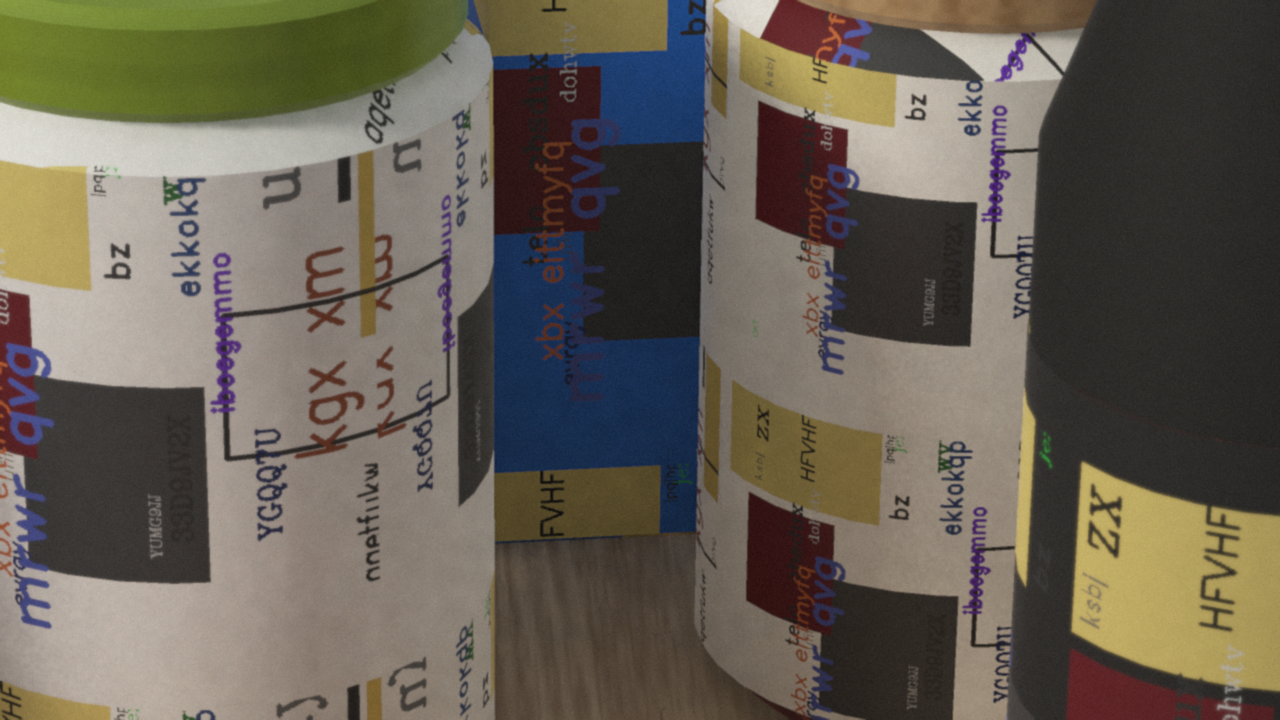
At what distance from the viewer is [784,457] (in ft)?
2.016

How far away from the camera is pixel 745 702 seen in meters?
0.644

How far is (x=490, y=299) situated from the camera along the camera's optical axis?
1.895 ft

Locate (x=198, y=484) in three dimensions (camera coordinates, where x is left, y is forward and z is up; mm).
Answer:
(56, 548, -16)

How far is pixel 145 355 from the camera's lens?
21.28 inches

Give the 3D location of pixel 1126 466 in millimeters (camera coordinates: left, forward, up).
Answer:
(-53, 469, -12)

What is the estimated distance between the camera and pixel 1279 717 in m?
0.473

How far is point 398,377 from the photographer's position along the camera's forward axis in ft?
1.822

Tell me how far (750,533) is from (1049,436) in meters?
0.149

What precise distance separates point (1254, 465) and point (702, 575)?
0.193 metres

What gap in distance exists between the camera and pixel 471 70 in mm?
560

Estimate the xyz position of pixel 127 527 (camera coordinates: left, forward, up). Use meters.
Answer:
(0.066, 0.551, -0.021)

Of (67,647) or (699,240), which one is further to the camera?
(699,240)

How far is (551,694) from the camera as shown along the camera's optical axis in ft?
2.117

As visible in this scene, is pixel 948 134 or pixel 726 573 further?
pixel 726 573

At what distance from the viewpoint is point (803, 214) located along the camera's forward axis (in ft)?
1.960

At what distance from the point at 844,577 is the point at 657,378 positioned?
0.251 ft

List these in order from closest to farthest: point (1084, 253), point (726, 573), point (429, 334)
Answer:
point (1084, 253) → point (429, 334) → point (726, 573)

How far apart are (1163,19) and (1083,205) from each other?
0.073ft

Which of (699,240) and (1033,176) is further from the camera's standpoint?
(699,240)

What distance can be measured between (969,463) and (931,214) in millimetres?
38

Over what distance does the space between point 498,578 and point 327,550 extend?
0.124 m

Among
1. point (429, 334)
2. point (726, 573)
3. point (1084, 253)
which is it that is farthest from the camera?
point (726, 573)
